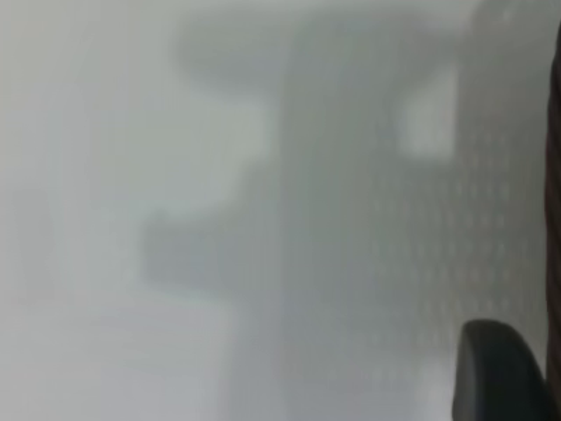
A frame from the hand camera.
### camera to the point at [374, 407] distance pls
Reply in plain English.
Maybe 13.1 inches.

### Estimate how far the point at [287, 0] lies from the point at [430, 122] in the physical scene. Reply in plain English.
Roughly 2.8 inches in a straight line.

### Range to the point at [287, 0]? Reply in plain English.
12.6 inches, roughly.

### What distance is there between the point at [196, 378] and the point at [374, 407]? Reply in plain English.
Straight line: 2.7 inches.

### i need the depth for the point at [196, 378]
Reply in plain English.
About 13.1 inches from the camera.

